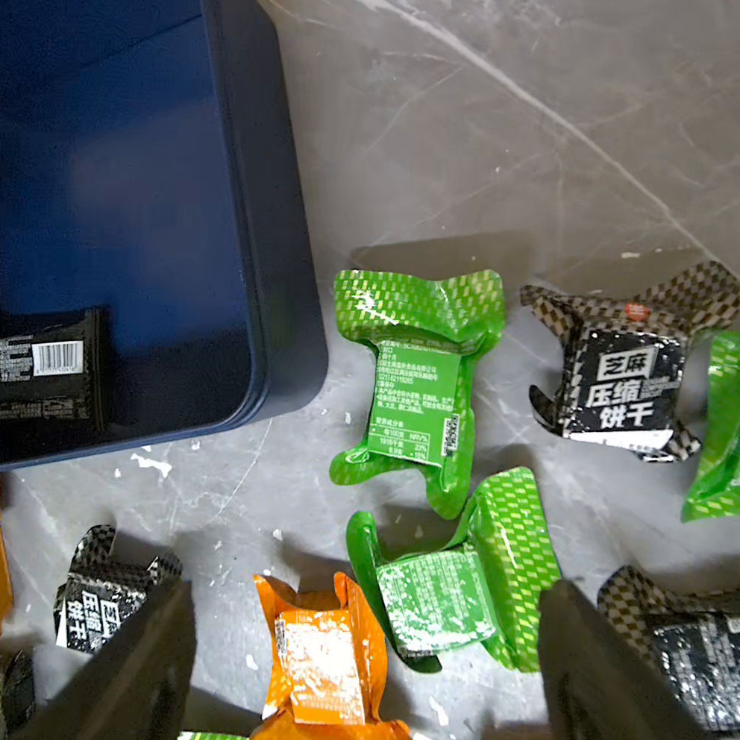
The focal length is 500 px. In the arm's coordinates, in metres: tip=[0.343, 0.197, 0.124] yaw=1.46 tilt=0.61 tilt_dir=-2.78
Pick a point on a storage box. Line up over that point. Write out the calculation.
Storage box: pixel (90, 180)
Spot straight below the gripper: (437, 482)
Offset right in the image ≈ -0.184 m
Offset up in the image ≈ 0.129 m
Image right, in the arm's axes = (cos(yaw), sin(yaw)) = (cos(1.46), sin(1.46)) = (0.111, 0.994)
Image up, in the arm's axes = (-sin(yaw), cos(yaw)) = (-0.994, 0.111)
Move = offset right × image right + offset up × image up = -0.184 × (0.111, 0.994) + 0.129 × (-0.994, 0.111) = (-0.149, -0.169) m
Goal = tip + move = (0.343, 0.197) + (-0.149, -0.169) = (0.194, 0.028) m
Length of the move = √((-0.149)² + (-0.169)²) = 0.225 m
Lined up to begin with (within 0.02 m)? 0.225 ≥ 0.02, so no
